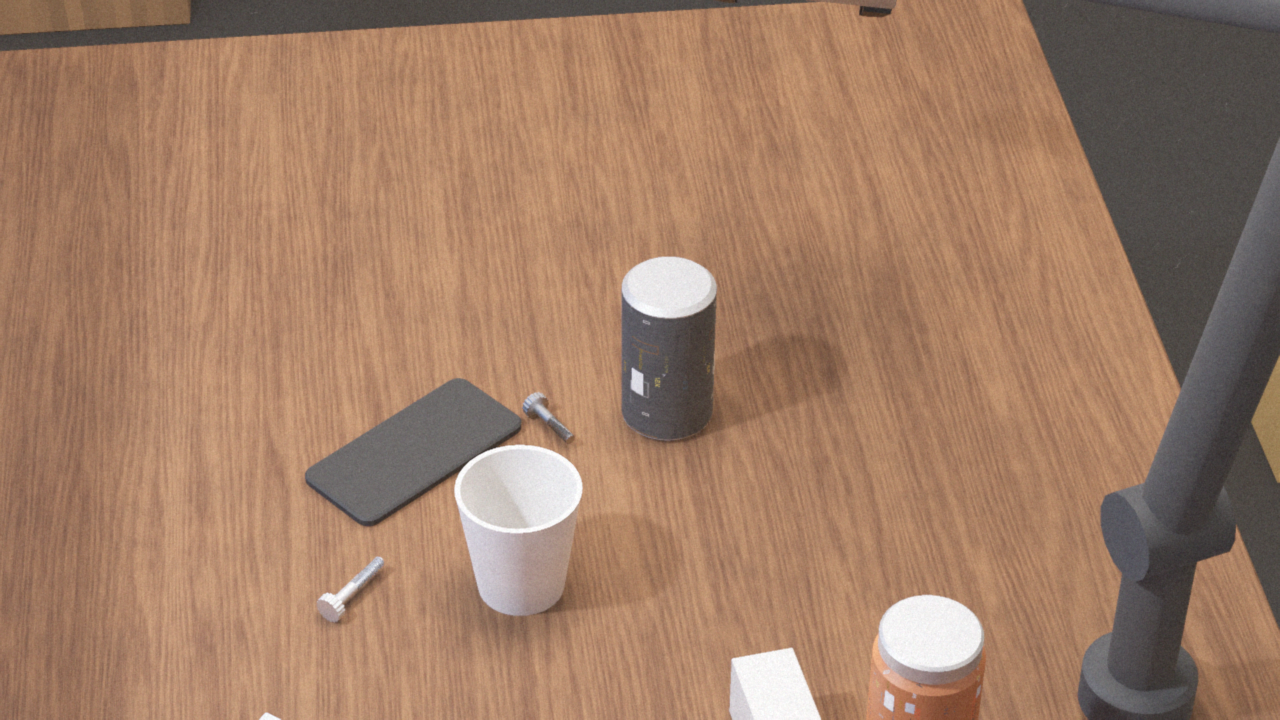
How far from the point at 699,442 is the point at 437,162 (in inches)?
15.46

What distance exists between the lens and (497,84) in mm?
2283

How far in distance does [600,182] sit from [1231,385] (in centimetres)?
77.4

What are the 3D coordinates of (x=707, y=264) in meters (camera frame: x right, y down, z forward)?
(0.052, -0.074, 2.101)

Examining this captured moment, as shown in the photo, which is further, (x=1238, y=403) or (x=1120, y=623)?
(x=1120, y=623)

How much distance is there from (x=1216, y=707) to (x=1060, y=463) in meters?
0.24

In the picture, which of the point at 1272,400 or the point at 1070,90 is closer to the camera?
the point at 1272,400

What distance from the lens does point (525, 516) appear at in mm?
1838

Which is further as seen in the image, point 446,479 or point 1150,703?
point 446,479

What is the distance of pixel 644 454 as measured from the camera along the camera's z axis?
6.354ft

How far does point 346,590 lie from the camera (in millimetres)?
1813

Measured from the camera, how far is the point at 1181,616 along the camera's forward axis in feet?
5.53

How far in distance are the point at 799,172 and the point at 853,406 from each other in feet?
0.94

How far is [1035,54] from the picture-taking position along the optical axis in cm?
232.2

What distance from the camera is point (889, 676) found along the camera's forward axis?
1612 millimetres

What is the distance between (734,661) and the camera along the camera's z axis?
5.630 feet

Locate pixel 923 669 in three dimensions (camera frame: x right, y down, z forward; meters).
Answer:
(0.166, 0.181, 1.594)
